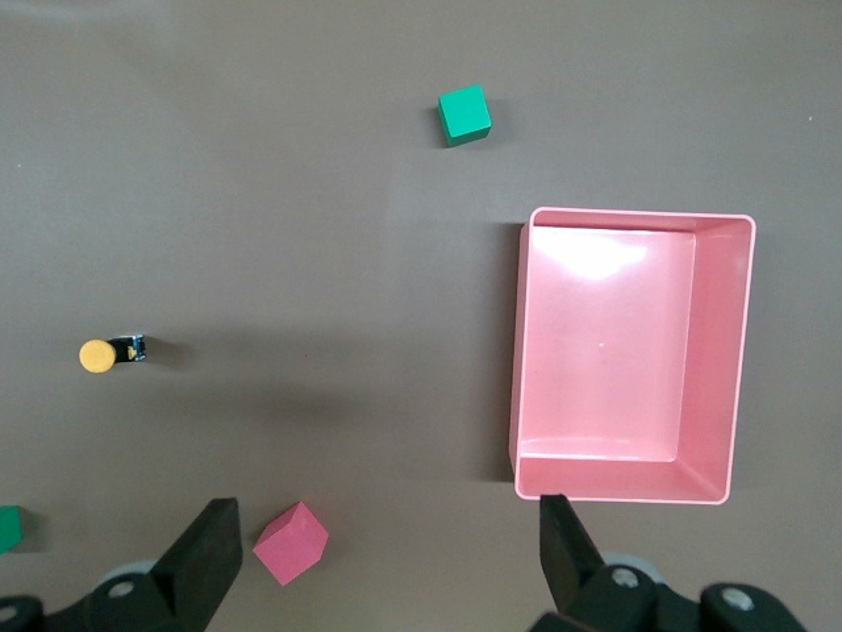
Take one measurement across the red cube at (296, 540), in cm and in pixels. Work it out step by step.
Real size ≈ 8.1 cm
Edges: (266, 566), (319, 521)
Apparent size = √((319 − 266)² + (566 − 521)²) = 70 px
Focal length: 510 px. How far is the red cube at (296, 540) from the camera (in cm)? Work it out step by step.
Distance = focal length × real size ÷ apparent size = 510 × 8.1 ÷ 70 = 59.0 cm
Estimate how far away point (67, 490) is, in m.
0.670
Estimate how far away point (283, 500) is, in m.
0.671
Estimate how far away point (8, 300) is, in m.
0.641
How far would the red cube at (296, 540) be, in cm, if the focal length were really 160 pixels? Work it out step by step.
Distance = focal length × real size ÷ apparent size = 160 × 8.1 ÷ 70 = 18.5 cm
